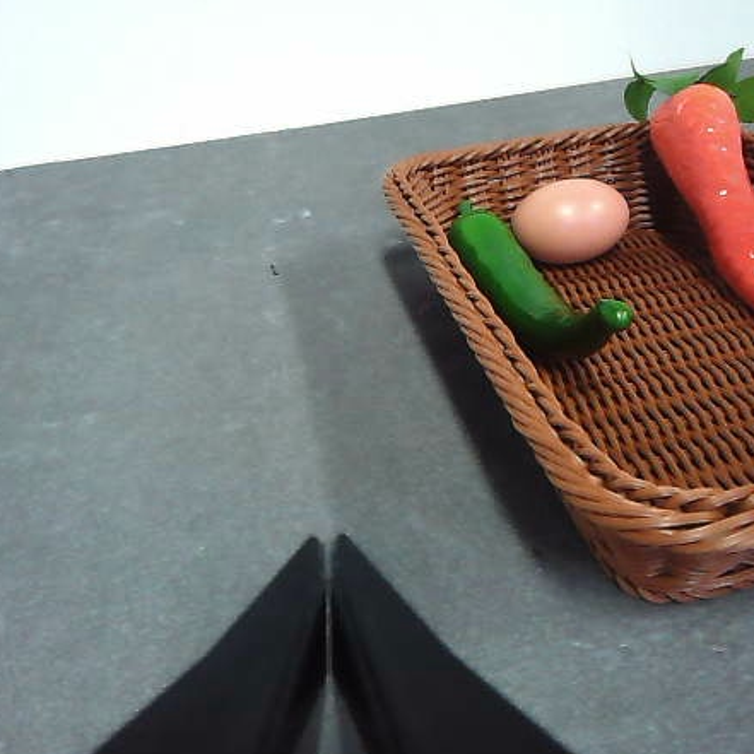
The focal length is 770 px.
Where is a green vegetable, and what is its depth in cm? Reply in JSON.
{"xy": [546, 325], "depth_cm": 33.9}
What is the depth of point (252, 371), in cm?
40.4
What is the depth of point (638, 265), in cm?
42.5
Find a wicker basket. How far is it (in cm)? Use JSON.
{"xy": [698, 447], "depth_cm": 30.2}
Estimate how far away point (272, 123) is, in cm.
74.7
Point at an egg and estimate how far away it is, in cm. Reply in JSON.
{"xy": [573, 219], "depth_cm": 41.0}
